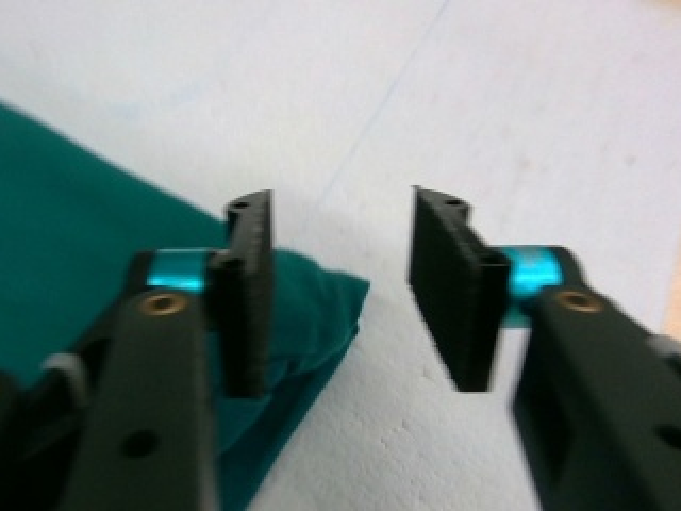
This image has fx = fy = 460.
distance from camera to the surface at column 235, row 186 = 17 cm
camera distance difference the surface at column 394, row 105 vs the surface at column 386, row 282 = 4 cm
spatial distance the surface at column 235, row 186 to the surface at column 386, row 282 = 7 cm
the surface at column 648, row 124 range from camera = 21 cm
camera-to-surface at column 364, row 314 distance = 15 cm
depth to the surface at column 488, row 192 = 18 cm
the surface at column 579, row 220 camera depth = 18 cm
